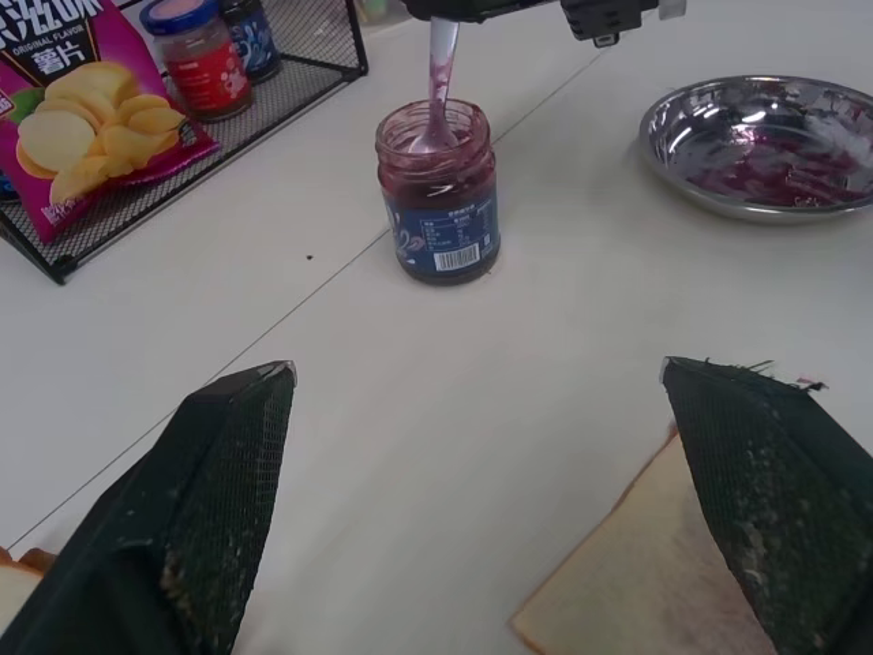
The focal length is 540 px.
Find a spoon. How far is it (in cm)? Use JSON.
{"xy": [438, 137], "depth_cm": 24.1}
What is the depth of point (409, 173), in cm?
24.2
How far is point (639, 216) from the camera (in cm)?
30.8
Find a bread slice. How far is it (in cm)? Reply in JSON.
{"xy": [647, 586], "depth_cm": 17.4}
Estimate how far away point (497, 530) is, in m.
0.204
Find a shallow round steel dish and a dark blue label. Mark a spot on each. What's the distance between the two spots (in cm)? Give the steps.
Shallow round steel dish: pixel (759, 149), depth ≈ 32.4 cm
Dark blue label: pixel (438, 242), depth ≈ 26.5 cm
Gap across the image ≈ 20.7 cm
Depth gap = 32.4 - 26.5 = 5.9 cm
Distance = √(gap across the image² + depth gap²) = √(20.7² + 5.9²) = 21.5 cm
